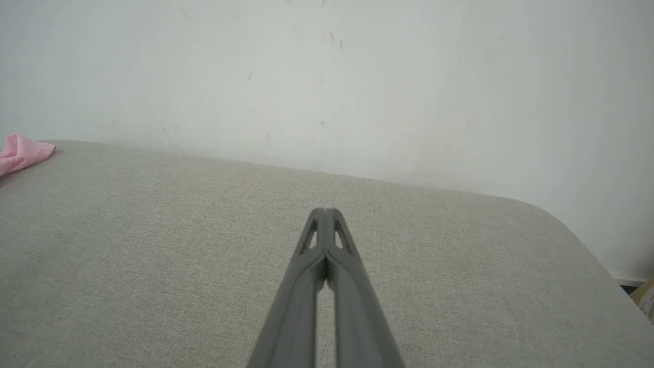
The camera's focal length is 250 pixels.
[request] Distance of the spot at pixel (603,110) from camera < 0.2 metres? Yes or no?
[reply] no
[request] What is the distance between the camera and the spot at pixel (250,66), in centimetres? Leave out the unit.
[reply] 53.7
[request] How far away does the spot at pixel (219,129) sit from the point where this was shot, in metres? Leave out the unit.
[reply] 0.620
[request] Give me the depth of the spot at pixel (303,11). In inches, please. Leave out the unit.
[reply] 18.7
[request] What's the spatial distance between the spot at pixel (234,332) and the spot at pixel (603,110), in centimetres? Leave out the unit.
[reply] 71.4
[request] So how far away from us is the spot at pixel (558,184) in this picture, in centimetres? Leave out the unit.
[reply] 55.4
